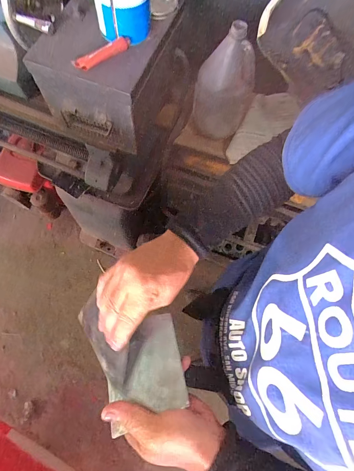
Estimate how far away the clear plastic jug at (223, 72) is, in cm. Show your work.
Endpoints: (242, 20), (212, 139)
Real size ≈ 32.6 cm
Size in the image = √((242 - 212)² + (139 - 20)²) = 123 px
Focal length ≈ 270 px
Distance = focal length · real size / size in the image = 270 · 32.6 / 123 = 71.6 cm
